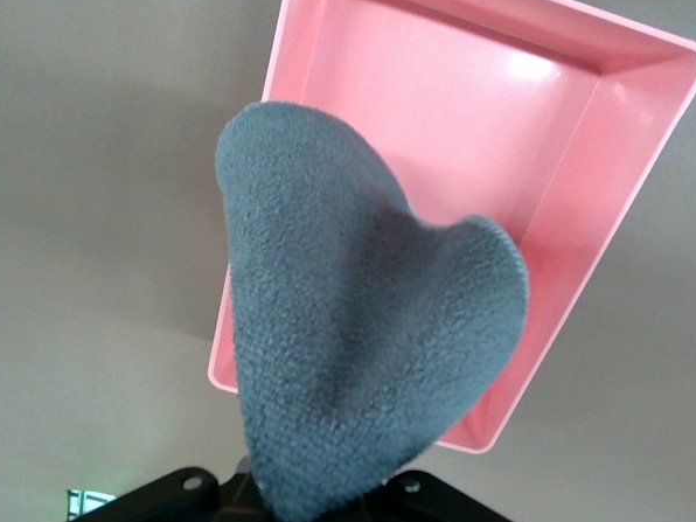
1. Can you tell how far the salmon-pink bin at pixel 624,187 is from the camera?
30.1 cm
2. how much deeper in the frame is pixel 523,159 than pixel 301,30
6.7 cm
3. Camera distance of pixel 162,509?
9.9 cm
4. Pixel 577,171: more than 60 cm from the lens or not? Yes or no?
no
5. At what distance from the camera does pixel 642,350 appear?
44.3 cm
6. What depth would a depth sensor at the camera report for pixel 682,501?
52.0 cm
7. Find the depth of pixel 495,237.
11.7 cm
